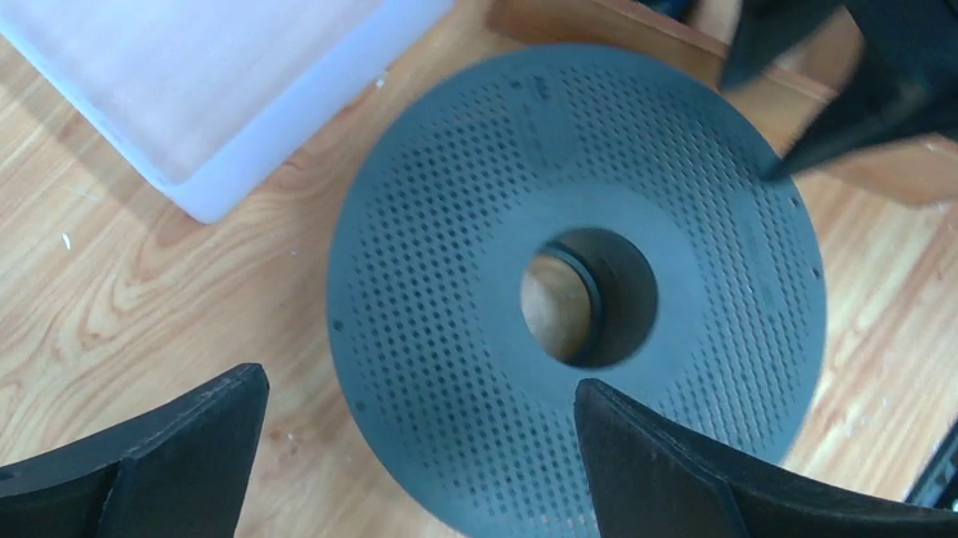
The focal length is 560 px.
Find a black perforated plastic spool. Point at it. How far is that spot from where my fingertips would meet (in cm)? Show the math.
Where the fingertips would meet: pixel (419, 383), depth: about 14.9 cm
Black perforated plastic spool: pixel (573, 138), depth: about 21.3 cm
Ahead = object depth - fingertip depth = 21.3 - 14.9 = 6.4 cm
Right of the fingertips: about 5.9 cm
Down from the fingertips: about -8.6 cm
Distance = sqrt(ahead^2 + right^2 + down^2) = sqrt(6.4^2 + 5.9^2 + (-8.6)^2) = 12.2 cm
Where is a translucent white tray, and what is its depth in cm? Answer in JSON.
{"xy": [205, 80], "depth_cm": 26.2}
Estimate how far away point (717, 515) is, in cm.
7.7
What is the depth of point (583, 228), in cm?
21.6
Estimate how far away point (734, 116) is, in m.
0.222
